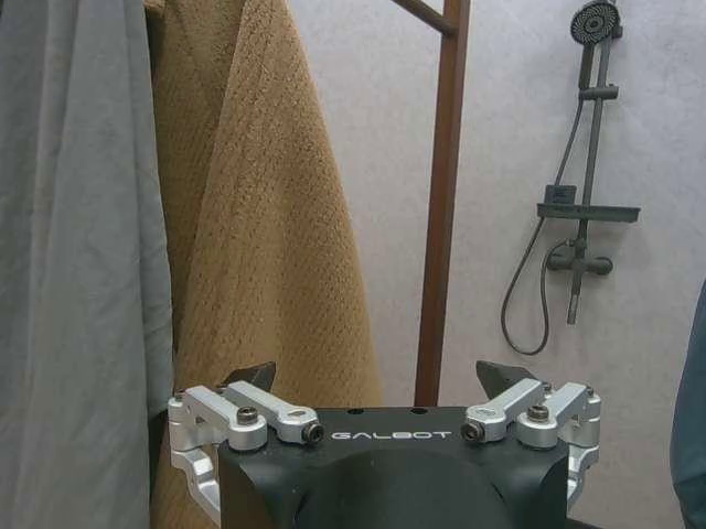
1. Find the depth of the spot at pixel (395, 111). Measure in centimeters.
163.1 centimeters
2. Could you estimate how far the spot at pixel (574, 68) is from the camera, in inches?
53.7 inches
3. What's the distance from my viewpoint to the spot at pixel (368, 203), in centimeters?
170.5 centimeters
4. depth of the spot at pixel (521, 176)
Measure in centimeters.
145.7 centimeters
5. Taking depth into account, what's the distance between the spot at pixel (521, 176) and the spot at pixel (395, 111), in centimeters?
52.5 centimeters
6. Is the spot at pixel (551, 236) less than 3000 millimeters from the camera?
Yes
